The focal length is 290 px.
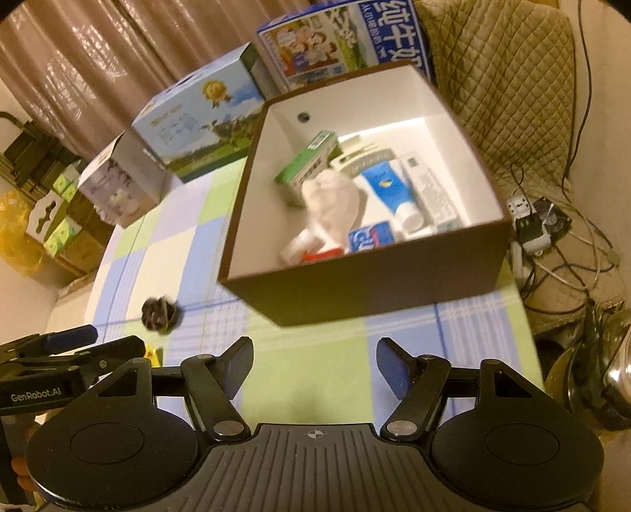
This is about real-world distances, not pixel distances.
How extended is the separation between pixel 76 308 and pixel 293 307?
145.6cm

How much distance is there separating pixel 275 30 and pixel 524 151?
643 millimetres

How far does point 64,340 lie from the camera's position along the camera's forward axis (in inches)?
7.31

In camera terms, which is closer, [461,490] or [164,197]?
[461,490]

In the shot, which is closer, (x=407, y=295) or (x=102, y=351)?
(x=102, y=351)

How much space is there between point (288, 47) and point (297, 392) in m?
0.547

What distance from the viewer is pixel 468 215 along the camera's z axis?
12.29 inches

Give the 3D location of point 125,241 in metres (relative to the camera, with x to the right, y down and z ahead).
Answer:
(-0.466, -0.079, 0.615)

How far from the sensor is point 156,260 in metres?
0.516

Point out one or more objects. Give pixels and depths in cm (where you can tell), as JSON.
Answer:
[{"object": "power strip", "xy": [530, 228], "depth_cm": 50.0}, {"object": "hair tie", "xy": [160, 312]}]

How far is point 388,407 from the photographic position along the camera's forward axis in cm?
25.1

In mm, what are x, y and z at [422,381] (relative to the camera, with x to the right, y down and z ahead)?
(31, 31, 77)

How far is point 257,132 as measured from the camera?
385 millimetres

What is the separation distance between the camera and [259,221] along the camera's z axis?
334 mm

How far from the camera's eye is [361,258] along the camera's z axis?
0.213 m

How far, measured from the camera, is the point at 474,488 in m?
0.036

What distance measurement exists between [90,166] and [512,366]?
84.9 centimetres

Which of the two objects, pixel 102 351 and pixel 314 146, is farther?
pixel 314 146
